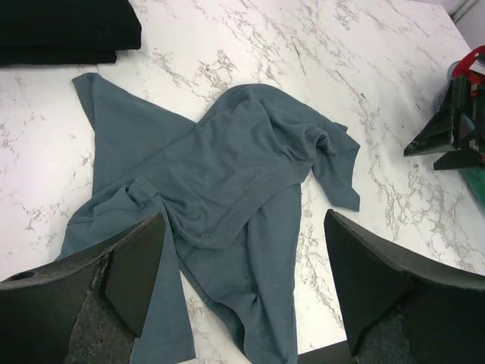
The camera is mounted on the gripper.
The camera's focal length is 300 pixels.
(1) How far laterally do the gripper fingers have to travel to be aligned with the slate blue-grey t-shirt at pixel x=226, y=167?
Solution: 2.4 centimeters left.
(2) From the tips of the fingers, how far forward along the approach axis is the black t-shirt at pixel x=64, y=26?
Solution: 31.6 centimeters.
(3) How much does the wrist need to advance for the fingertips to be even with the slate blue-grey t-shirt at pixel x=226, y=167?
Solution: 18.8 centimeters.
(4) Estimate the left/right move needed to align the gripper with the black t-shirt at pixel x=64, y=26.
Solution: 23.3 centimeters left.
